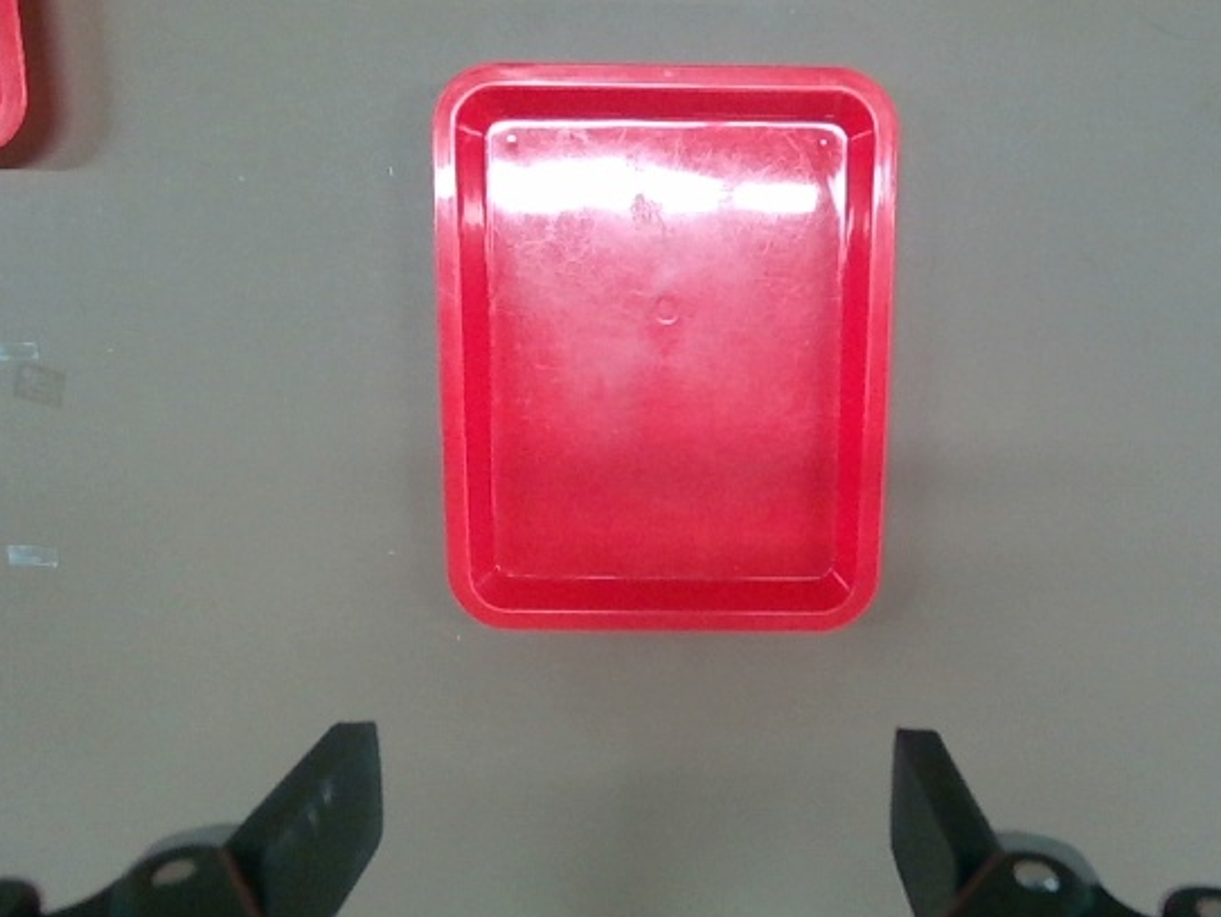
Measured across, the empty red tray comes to 26.5 cm.
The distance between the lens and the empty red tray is 51.0 cm.
